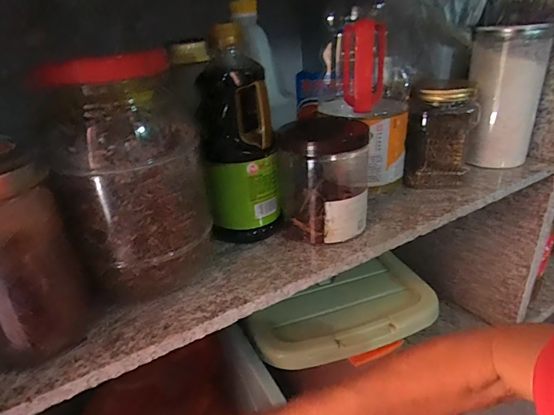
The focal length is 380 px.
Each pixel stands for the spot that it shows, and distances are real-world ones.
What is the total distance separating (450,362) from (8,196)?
360mm

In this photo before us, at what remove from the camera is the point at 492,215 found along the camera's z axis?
0.713m

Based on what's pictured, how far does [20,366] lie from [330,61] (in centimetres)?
42.9

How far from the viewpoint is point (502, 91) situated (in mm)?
533

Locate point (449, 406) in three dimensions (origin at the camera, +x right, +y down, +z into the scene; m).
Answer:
(0.146, 0.168, 0.322)

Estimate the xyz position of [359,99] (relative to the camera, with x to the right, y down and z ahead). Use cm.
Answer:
(9.9, -13.0, 46.0)

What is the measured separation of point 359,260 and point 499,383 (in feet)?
0.523

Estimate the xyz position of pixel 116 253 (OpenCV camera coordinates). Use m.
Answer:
(-0.133, 0.038, 0.315)

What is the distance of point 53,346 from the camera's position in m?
0.290

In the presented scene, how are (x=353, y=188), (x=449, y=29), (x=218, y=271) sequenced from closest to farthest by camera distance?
(x=218, y=271) < (x=353, y=188) < (x=449, y=29)

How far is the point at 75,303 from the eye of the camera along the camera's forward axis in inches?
12.20

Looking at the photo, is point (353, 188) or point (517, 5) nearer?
point (353, 188)

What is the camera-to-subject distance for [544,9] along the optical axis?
1.742 ft

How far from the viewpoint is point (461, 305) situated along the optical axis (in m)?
0.826

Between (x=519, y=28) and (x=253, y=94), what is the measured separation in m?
0.394

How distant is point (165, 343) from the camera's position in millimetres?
310

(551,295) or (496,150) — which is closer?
(496,150)

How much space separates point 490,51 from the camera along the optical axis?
22.40 inches

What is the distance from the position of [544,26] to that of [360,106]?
295 mm

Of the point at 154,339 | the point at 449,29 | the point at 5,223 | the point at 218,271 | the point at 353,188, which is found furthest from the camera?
the point at 449,29

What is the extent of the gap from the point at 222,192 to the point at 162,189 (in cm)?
10.0

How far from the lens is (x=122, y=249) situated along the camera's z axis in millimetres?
313

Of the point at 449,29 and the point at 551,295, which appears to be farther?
the point at 551,295
